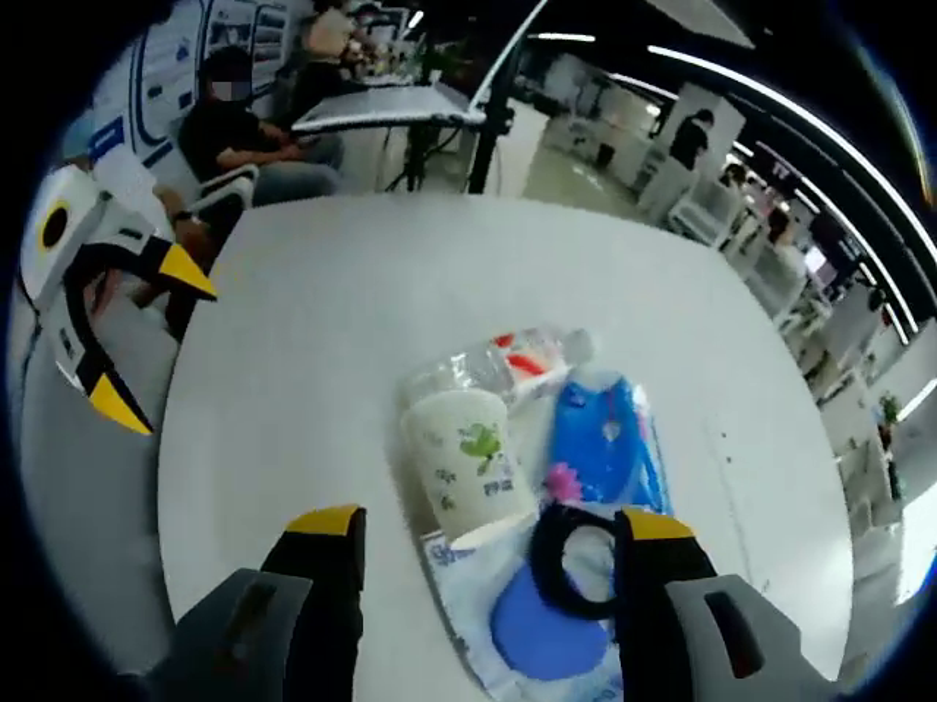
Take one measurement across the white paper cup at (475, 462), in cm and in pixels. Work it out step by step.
Actual size ≈ 5.1 cm
Edges: (423, 482), (510, 450)
Apparent size = √((510 − 423)² + (482 − 450)²) = 93 px
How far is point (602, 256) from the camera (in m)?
0.451
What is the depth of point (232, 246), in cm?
29.5
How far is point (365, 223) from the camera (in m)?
0.366
